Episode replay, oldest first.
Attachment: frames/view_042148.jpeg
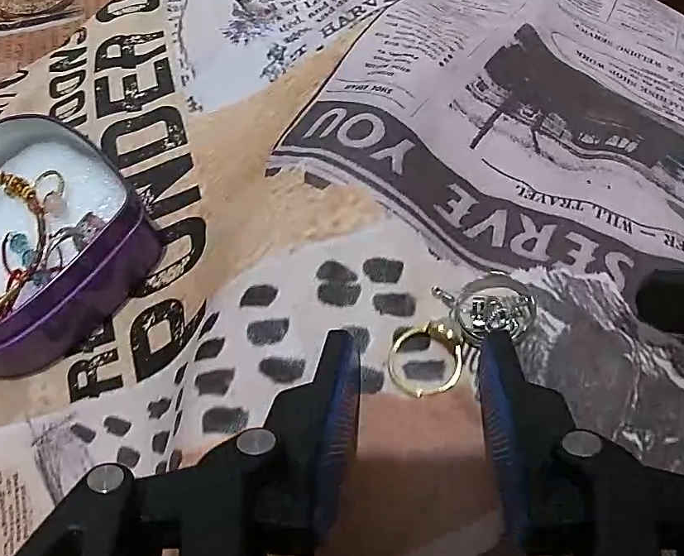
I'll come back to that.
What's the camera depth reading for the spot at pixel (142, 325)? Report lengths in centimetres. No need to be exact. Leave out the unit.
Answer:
17
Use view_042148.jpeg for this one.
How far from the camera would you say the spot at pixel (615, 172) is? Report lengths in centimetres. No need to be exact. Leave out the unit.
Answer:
16
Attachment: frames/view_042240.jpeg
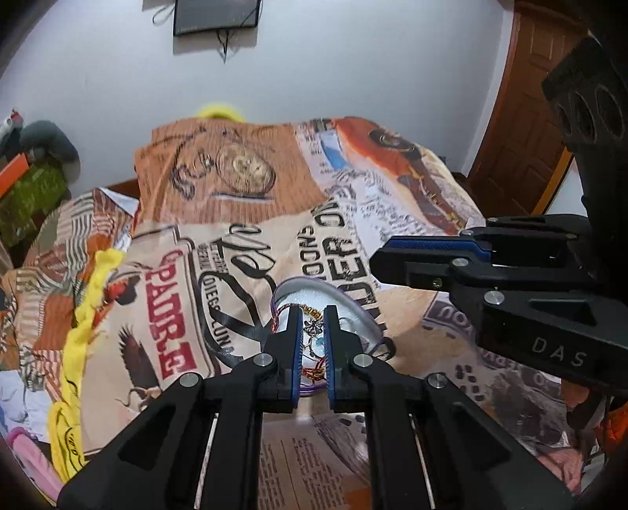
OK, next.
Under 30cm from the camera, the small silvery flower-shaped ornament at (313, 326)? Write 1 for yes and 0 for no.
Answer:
1
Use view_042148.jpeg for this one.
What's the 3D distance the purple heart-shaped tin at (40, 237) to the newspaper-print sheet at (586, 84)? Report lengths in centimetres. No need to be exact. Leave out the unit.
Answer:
25
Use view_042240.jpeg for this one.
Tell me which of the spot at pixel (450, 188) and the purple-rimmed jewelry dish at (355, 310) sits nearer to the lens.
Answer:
purple-rimmed jewelry dish at (355, 310)
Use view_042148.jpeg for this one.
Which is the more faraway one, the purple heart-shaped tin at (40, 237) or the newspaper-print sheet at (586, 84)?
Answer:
newspaper-print sheet
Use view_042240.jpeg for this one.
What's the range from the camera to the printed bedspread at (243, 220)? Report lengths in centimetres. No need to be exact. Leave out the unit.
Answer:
40
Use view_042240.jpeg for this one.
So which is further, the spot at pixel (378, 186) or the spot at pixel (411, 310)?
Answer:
spot at pixel (378, 186)
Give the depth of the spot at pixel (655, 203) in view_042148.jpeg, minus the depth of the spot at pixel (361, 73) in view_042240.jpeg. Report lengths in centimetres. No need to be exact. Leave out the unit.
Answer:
-95
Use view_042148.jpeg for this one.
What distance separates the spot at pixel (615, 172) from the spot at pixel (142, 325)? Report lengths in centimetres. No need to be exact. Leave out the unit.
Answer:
18
